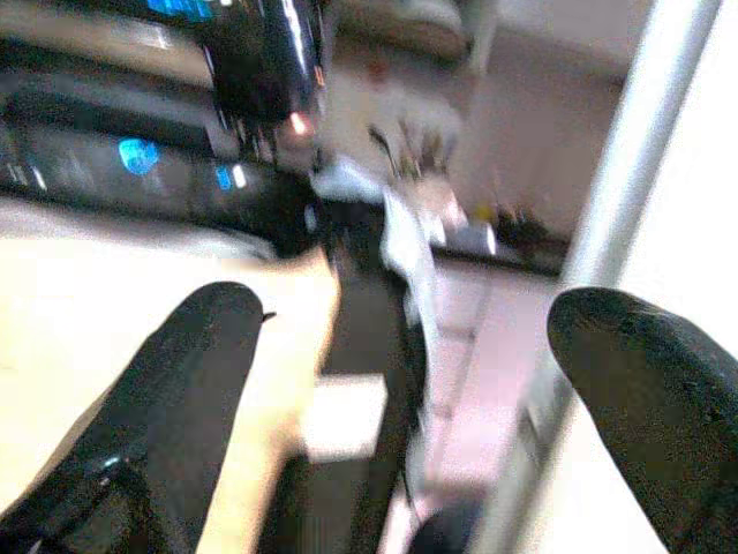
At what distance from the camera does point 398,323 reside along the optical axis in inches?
11.53

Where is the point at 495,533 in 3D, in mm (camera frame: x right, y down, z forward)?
(74, 154, 274)

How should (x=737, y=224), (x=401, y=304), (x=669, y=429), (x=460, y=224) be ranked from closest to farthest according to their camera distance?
1. (x=669, y=429)
2. (x=737, y=224)
3. (x=401, y=304)
4. (x=460, y=224)

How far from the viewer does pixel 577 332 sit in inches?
3.69

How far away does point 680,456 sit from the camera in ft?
0.218

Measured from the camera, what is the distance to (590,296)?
0.094 m

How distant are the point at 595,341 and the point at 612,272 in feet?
0.493

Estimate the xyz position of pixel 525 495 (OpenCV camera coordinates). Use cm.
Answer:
(8.4, 12.1, 25.1)

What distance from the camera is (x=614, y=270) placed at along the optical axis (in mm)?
218

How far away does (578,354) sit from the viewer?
9.4 cm

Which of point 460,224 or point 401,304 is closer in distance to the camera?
point 401,304

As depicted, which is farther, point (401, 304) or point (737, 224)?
point (401, 304)

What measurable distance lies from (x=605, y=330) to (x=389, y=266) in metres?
0.210

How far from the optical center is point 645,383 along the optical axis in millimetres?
73

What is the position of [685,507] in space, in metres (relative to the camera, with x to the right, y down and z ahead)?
(0.045, 0.034, 0.067)

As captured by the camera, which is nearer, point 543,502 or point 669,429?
point 669,429

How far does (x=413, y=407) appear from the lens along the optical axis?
0.306 m

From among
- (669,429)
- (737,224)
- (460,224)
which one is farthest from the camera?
(460,224)

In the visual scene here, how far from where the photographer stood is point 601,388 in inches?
3.41
